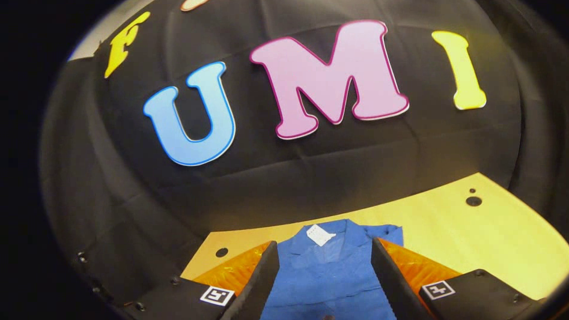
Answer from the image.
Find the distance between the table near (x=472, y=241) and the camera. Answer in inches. 9.6 in
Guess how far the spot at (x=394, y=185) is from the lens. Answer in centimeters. 52.6 cm
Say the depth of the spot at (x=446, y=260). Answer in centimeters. 24.5 cm
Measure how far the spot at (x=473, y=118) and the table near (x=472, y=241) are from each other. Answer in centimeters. 43.8 cm
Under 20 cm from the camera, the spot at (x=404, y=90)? No
